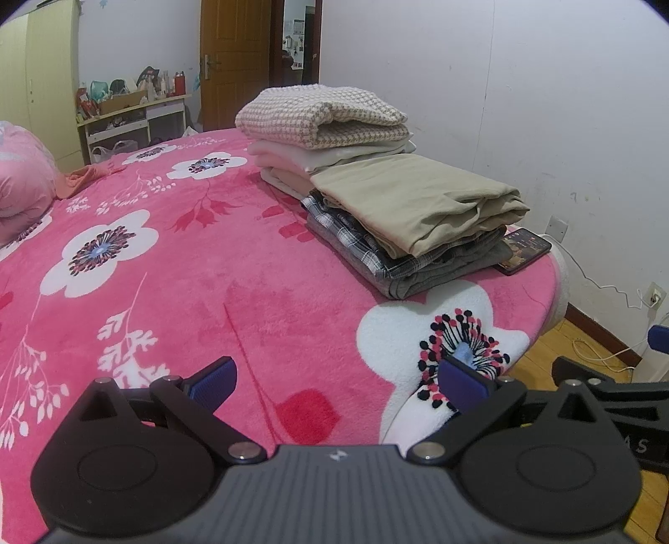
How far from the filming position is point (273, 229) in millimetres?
504

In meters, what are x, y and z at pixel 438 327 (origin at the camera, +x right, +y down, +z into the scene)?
(0.109, 0.045, 0.321)

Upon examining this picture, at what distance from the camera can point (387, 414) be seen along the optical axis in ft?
0.822

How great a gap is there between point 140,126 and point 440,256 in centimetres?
230.3

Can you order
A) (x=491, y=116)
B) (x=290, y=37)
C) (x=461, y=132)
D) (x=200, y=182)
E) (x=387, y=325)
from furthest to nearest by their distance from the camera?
(x=290, y=37) → (x=461, y=132) → (x=491, y=116) → (x=200, y=182) → (x=387, y=325)

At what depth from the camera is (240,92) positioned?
2.133 metres

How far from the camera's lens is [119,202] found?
1.940 ft

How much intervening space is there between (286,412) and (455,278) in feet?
0.907

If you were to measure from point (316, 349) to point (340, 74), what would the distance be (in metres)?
1.982

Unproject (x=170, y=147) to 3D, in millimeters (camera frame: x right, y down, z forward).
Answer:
(-670, -550, 1032)

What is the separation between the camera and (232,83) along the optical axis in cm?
201.2

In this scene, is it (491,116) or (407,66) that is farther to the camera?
(407,66)

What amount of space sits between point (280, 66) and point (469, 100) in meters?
2.092

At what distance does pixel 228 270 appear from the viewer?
1.310 feet

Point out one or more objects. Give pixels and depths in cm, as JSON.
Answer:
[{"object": "pink floral blanket", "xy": [176, 268], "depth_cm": 40.0}, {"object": "plaid garment", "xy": [356, 243], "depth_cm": 37.2}, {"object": "houndstooth knit", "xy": [318, 115], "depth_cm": 41.3}]

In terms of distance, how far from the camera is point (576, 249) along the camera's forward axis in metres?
0.987

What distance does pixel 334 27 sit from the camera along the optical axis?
1.521 metres

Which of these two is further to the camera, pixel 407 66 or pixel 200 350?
pixel 407 66
